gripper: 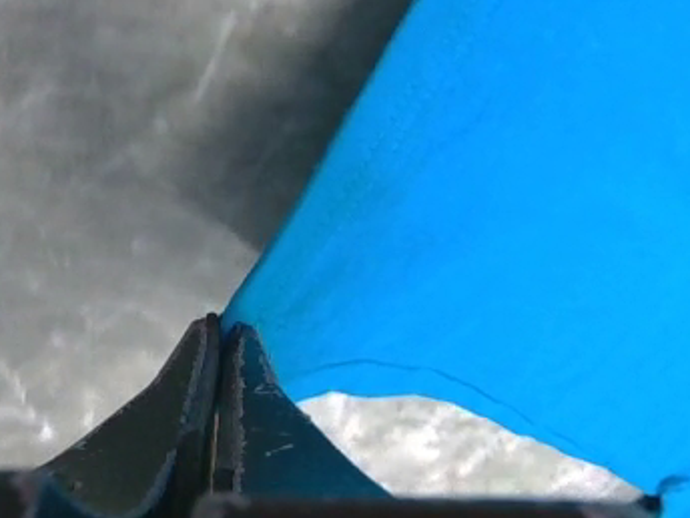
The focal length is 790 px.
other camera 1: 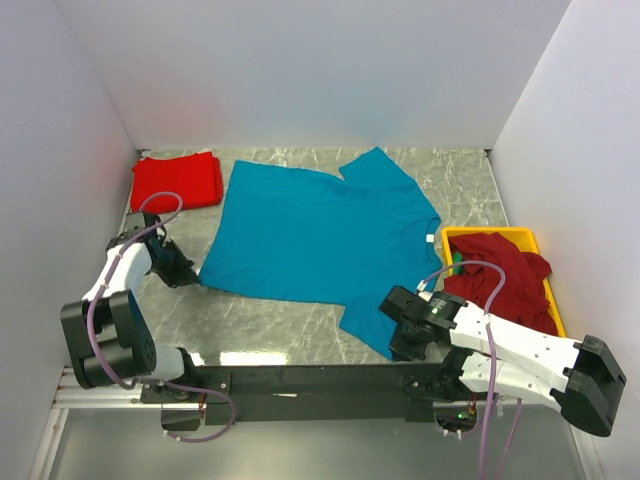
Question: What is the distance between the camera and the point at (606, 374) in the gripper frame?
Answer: 34.0 cm or so.

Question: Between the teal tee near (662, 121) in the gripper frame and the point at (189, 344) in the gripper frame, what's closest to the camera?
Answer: The nearer one is the point at (189, 344) in the gripper frame.

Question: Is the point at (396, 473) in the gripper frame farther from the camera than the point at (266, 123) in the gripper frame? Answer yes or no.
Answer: yes

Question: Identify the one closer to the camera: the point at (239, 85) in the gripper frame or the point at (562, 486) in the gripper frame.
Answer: That's the point at (239, 85) in the gripper frame.

